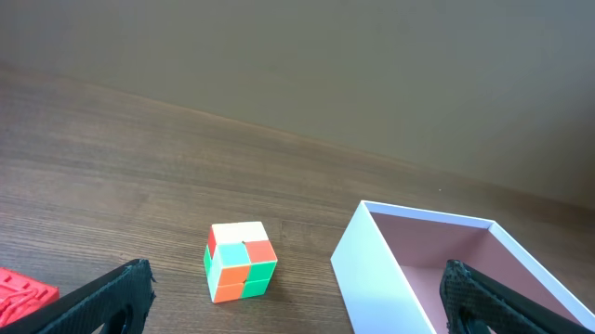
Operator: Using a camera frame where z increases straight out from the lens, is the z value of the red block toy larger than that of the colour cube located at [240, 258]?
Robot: no
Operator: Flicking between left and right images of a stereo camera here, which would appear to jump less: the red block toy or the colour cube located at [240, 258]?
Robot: the colour cube
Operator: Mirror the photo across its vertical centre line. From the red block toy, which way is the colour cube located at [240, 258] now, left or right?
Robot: left
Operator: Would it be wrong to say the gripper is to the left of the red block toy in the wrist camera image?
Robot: yes
